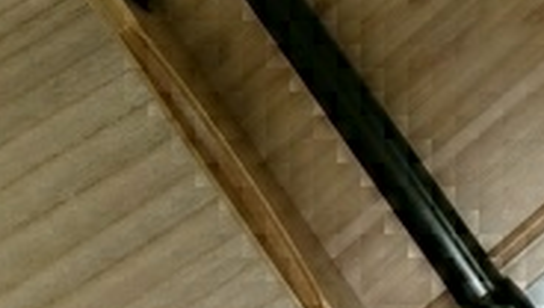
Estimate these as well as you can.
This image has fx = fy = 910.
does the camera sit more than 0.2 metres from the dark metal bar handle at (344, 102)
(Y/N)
Y
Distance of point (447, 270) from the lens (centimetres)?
37.1 centimetres
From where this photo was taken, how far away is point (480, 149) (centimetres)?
43.3 centimetres
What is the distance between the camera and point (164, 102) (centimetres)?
36.5 centimetres
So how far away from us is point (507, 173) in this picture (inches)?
16.9 inches
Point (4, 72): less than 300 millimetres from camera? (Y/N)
N
